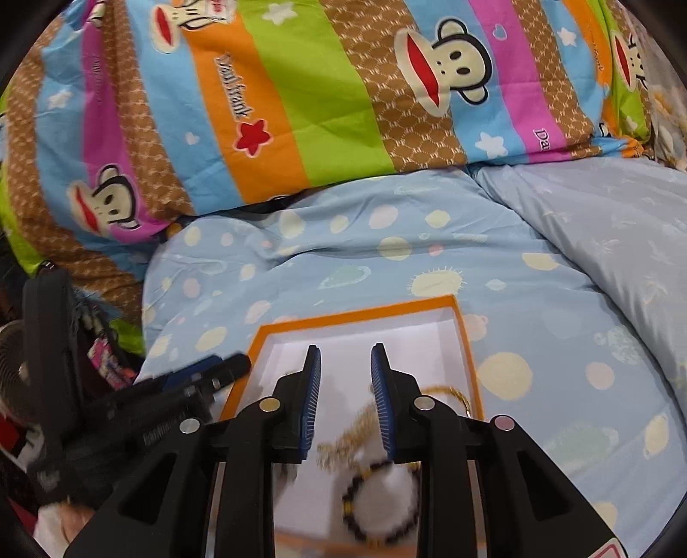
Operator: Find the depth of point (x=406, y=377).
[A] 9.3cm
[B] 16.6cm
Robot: [A]
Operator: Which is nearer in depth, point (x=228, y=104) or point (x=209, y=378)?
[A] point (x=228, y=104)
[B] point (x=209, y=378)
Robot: [B]
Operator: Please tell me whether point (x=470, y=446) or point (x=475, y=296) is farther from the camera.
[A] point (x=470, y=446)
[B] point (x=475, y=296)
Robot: [B]
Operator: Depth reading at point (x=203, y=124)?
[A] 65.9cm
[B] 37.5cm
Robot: [B]
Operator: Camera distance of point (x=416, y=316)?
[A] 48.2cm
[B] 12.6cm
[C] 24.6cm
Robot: [C]
